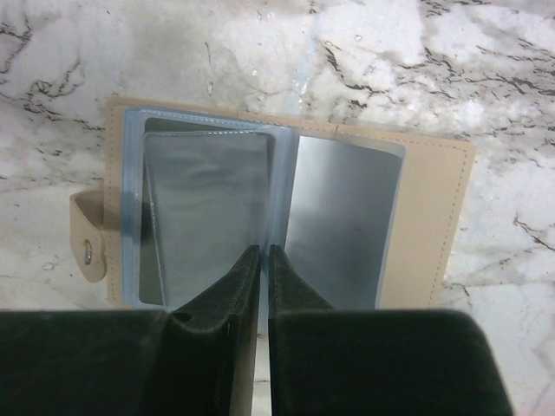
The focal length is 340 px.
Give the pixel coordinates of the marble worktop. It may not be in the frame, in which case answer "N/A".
520,52
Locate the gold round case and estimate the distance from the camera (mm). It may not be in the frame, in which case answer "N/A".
N/A
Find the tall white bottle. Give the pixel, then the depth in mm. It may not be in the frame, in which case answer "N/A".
N/A
